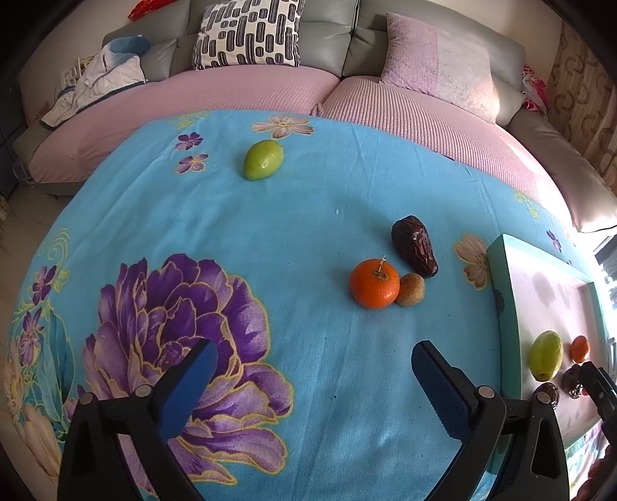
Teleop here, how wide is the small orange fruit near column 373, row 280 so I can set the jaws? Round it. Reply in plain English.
The small orange fruit near column 373, row 280 is roughly 3 centimeters across.
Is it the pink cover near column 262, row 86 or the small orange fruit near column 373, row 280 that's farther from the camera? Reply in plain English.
Between the pink cover near column 262, row 86 and the small orange fruit near column 373, row 280, the more distant from the lens is the pink cover.
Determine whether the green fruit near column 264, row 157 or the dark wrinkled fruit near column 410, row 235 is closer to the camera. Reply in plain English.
The nearer to the camera, of the green fruit near column 264, row 157 and the dark wrinkled fruit near column 410, row 235, is the dark wrinkled fruit.
